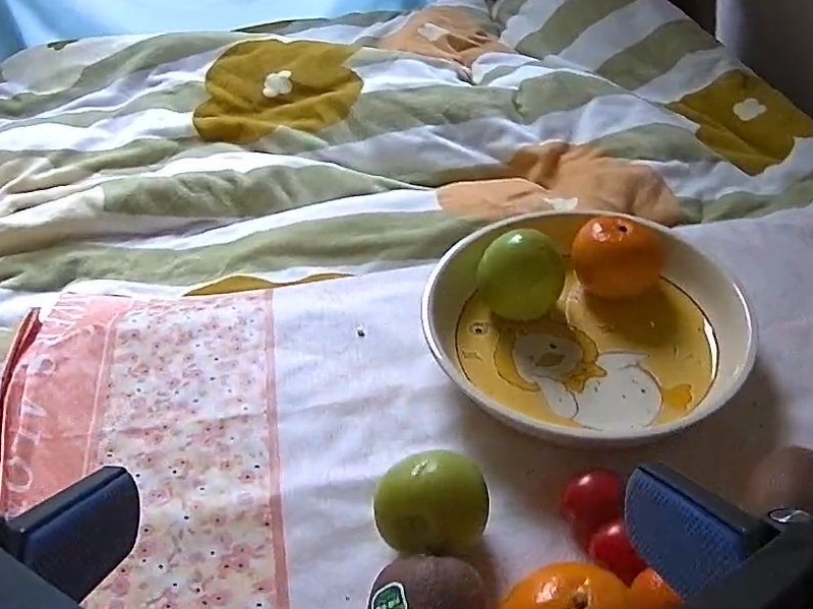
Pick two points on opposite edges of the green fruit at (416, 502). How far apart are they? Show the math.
Physical size ≈ 5.3 cm
Edges: (373, 502), (488, 502)
Apparent size = 488 − 373 = 115 px
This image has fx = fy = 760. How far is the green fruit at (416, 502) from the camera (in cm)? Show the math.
Depth = focal length × physical size / apparent size = 760 × 5.3 / 115 = 35.0 cm
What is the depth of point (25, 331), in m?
0.497
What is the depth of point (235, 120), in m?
1.059
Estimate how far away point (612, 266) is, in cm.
45.4
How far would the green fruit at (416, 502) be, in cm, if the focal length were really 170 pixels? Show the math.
Depth = focal length × physical size / apparent size = 170 × 5.3 / 115 = 7.8 cm
